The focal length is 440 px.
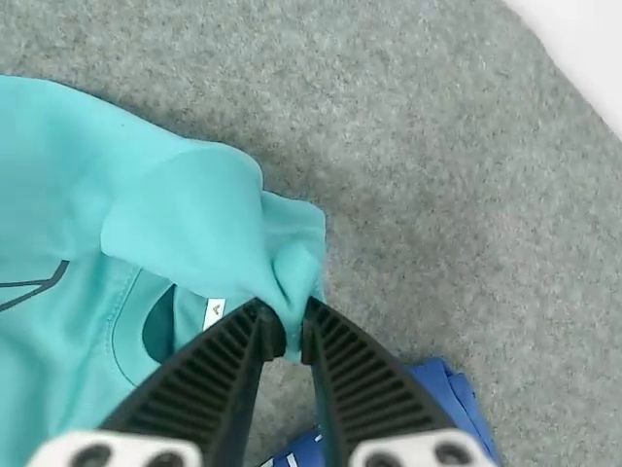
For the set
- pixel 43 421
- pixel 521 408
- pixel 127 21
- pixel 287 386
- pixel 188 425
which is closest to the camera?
pixel 188 425

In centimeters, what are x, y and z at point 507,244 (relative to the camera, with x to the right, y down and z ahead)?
(13.8, 0.8, 32.3)

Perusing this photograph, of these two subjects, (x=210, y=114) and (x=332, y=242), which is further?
(x=332, y=242)

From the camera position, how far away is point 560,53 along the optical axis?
12.89 inches

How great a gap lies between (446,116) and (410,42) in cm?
5.4

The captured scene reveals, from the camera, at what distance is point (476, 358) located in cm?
31.9

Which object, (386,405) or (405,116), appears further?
(405,116)

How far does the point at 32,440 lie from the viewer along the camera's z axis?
0.675 ft

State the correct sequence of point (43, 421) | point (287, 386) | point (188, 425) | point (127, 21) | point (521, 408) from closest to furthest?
point (188, 425) → point (43, 421) → point (127, 21) → point (287, 386) → point (521, 408)

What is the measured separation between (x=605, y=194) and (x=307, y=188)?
0.251 m

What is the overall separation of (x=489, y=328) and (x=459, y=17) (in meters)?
0.220

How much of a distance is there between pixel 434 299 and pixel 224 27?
217 millimetres

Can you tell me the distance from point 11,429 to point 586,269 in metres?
0.389

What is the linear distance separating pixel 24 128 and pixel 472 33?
0.276 meters

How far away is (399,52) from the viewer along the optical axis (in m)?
0.287

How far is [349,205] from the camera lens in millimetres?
280

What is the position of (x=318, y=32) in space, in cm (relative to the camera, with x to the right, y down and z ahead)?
(-0.1, -12.3, 26.8)

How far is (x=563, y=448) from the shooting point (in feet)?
1.152

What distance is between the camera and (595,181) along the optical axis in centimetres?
34.8

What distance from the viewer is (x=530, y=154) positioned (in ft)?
1.068

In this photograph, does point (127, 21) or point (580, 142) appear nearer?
point (127, 21)

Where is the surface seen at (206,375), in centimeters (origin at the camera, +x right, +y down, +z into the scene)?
(-2.5, 3.1, 9.6)

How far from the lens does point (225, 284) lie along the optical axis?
139mm
